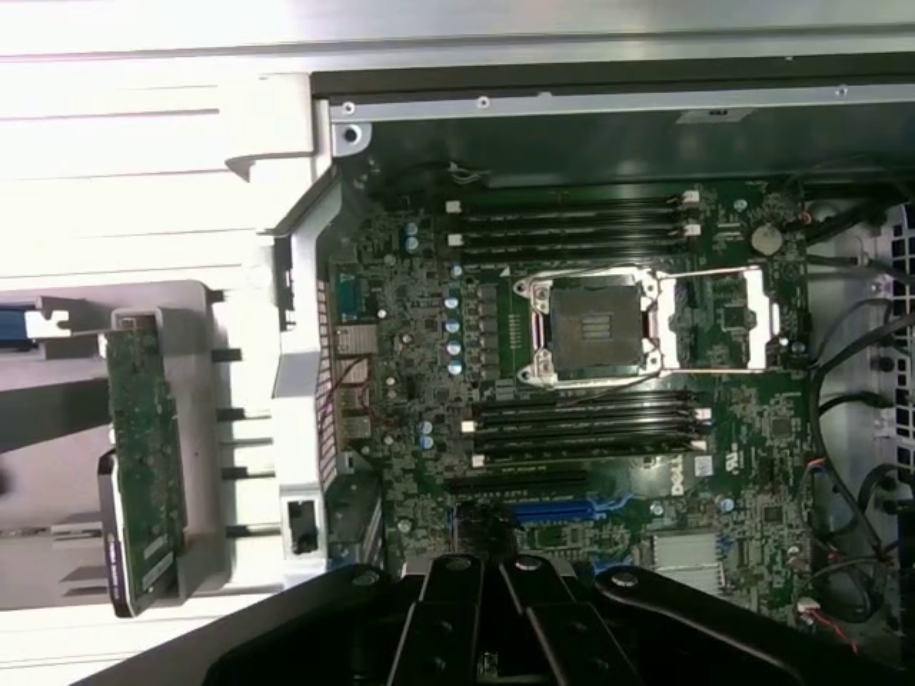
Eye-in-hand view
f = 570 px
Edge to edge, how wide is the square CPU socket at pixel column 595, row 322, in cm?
roughly 5.8 centimetres
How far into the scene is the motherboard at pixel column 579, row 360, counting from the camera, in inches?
Somewhere near 14.2 inches.
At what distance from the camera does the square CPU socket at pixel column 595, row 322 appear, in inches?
The camera is 14.2 inches from the square CPU socket at pixel column 595, row 322.
